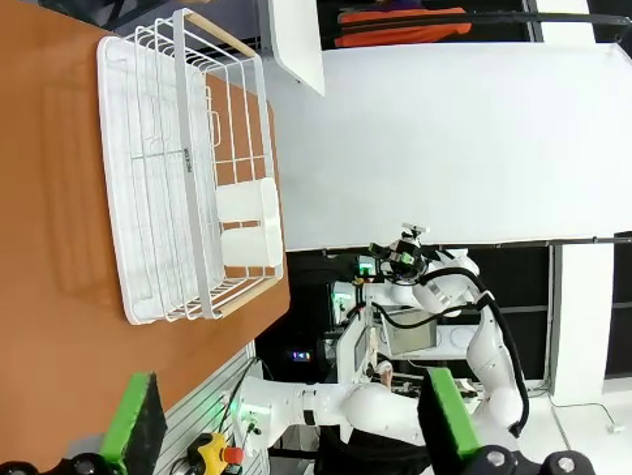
Estimate how far from the lens point column 559, row 98 is. Answer in cm. A rough figure will do. Say it as you would aloud.
Answer:
one hundred sixty-eight centimetres
What is the depth value of point column 127, row 99 (cm)? A rough figure will do. Say it as you would aloud.
Answer:
sixty-four centimetres
Of the two, point column 218, row 226 and point column 549, row 197, which is closest to the camera?
Answer:
point column 218, row 226
How far off is point column 322, row 88 from whoever took this picture (cm)? A rough figure will do. Say it as you would aloud.
Answer:
one hundred fifty-five centimetres
Are the camera and point column 222, row 124 separated by more than 200 centimetres? Answer yes or no.
Answer:
no
